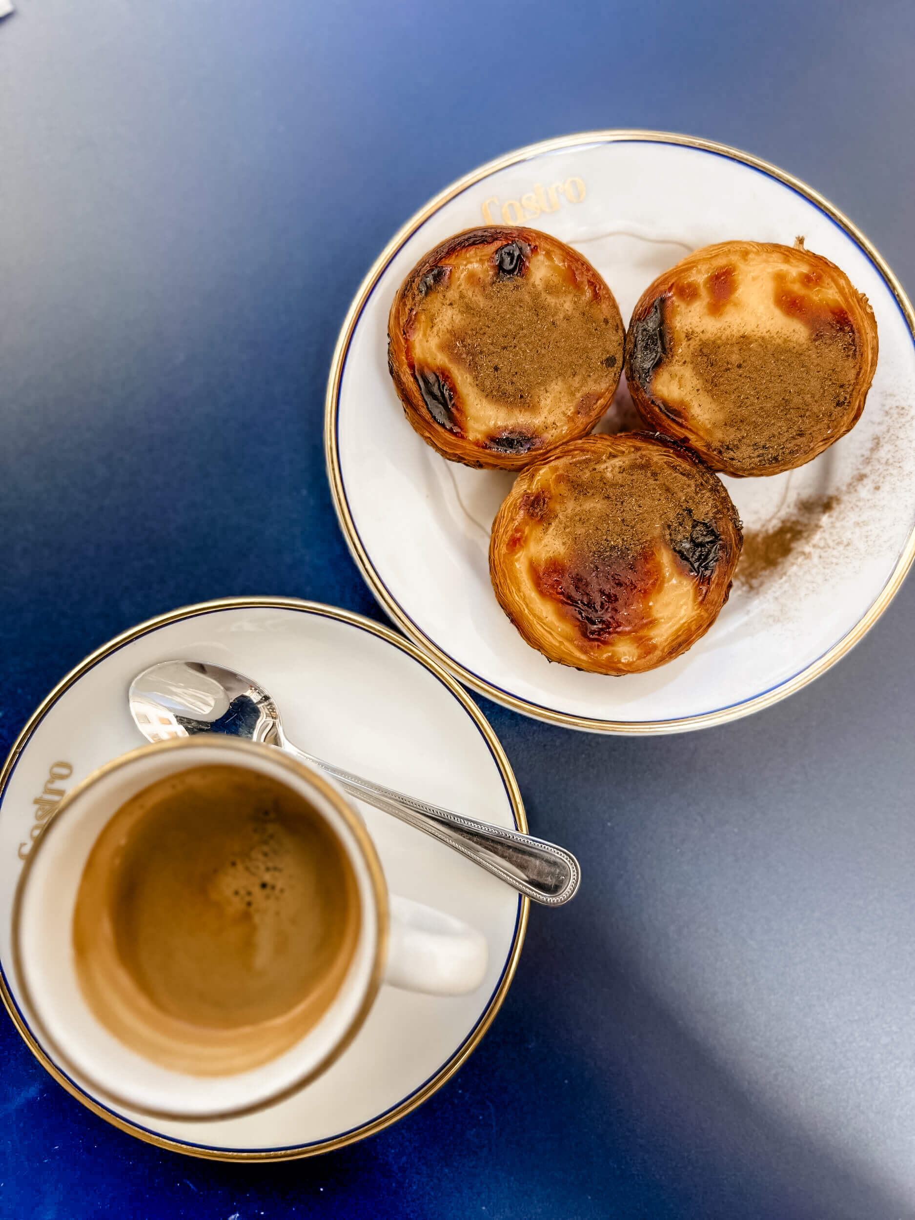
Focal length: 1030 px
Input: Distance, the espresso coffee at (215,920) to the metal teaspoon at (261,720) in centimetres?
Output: roughly 5.4 cm
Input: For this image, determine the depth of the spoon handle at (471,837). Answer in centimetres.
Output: Approximately 28.0 cm.
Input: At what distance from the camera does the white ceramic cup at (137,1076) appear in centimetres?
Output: The white ceramic cup at (137,1076) sits about 23.0 cm away.
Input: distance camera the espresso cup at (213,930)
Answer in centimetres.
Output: Close to 25.8 cm.
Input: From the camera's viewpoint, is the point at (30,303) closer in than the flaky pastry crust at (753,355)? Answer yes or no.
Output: no
